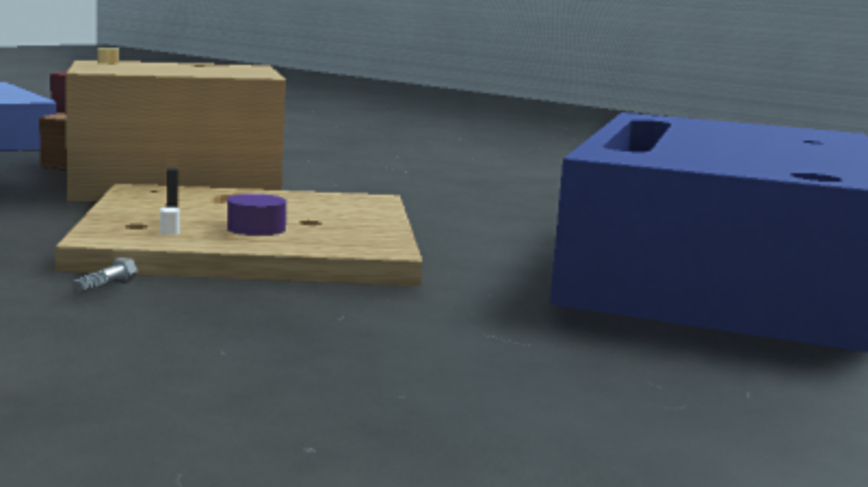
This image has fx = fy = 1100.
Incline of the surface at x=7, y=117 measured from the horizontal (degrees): 90
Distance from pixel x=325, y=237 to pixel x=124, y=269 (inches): 3.8
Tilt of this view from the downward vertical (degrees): 76
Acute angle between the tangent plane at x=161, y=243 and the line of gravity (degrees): 86
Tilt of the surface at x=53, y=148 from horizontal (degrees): 90
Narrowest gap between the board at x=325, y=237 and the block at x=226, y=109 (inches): 0.2
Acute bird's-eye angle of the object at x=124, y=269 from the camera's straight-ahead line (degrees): 21
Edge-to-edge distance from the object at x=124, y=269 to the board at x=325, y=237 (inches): 0.2
